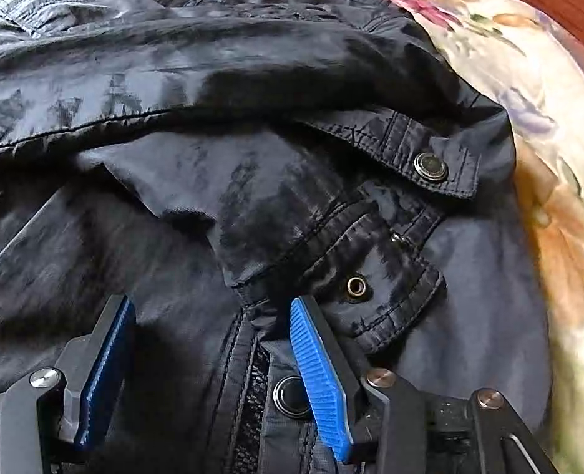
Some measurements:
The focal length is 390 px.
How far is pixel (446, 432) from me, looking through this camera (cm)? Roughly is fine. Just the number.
8

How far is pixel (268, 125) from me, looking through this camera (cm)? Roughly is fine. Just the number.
17

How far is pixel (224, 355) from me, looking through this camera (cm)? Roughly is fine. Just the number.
12

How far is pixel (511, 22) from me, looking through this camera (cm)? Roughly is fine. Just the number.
50

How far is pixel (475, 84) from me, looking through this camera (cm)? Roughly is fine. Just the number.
34

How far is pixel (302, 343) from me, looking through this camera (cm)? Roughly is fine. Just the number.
11

